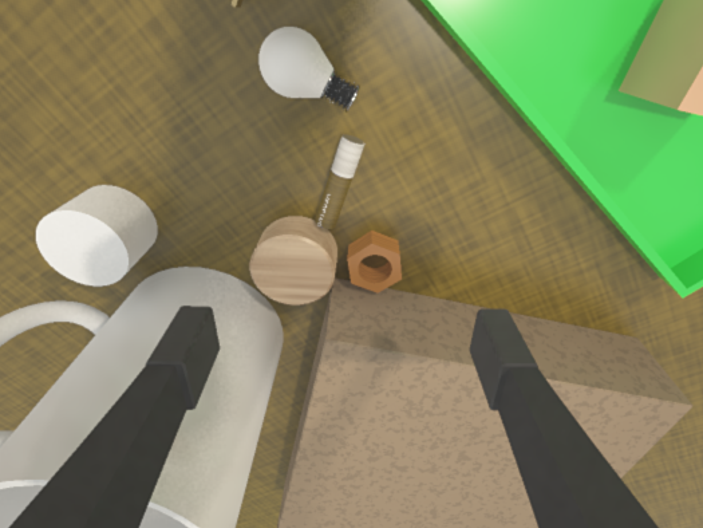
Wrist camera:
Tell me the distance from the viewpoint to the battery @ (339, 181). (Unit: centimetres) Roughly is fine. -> 18 cm.
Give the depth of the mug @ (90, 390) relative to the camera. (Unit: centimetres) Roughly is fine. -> 15 cm.
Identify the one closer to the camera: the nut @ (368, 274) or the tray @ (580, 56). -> The tray.
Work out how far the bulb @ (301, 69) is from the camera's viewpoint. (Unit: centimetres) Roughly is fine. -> 14 cm.
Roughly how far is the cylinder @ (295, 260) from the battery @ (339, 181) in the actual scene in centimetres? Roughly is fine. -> 4 cm.
